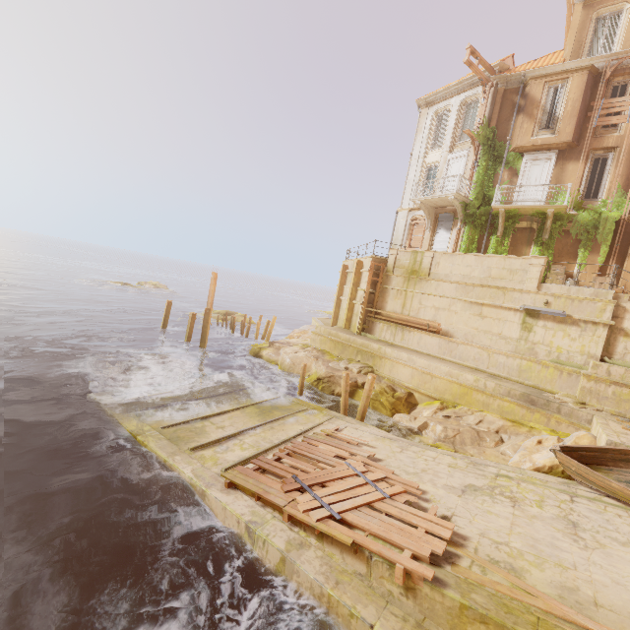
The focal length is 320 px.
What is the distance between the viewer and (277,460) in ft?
30.4

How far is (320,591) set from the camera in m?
5.54

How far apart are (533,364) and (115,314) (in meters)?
33.9

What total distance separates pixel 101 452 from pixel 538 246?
908 inches

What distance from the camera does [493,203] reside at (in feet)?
60.5

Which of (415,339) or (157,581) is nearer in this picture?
(157,581)

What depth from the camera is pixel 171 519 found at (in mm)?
7629

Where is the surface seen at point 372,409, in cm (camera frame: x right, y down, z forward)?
(283, 466, 1547)

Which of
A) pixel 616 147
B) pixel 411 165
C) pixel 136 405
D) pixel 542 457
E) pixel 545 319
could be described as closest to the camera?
pixel 542 457

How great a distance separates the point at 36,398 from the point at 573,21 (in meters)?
33.0

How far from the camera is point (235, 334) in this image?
3206 centimetres

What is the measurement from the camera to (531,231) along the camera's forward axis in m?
18.9

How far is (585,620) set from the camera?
4.63 meters

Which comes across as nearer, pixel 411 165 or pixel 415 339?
pixel 415 339

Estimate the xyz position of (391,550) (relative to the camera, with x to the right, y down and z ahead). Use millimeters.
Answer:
(1377, 4257, 5688)

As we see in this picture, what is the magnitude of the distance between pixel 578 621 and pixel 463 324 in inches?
504

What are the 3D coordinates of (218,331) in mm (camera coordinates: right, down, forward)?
(-9013, 1510, 29281)

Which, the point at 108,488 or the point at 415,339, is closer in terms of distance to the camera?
the point at 108,488

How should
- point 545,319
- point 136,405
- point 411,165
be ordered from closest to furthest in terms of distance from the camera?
point 136,405 → point 545,319 → point 411,165

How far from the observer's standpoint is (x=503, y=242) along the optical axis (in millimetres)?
19484

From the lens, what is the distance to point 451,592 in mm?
5082

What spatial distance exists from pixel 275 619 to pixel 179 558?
239 centimetres

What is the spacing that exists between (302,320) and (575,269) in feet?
129
